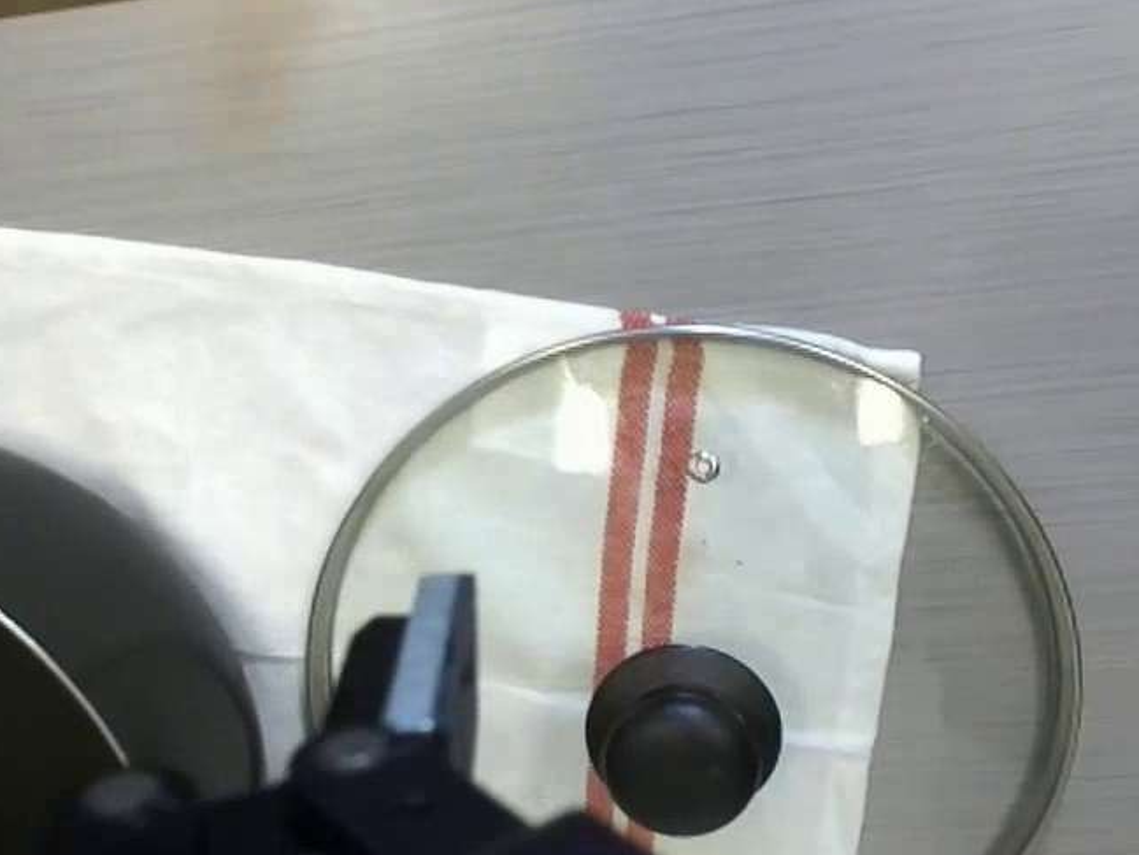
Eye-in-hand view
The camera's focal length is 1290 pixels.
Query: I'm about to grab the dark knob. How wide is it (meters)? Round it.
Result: From the image, the width of the dark knob is estimated at 0.05 meters.
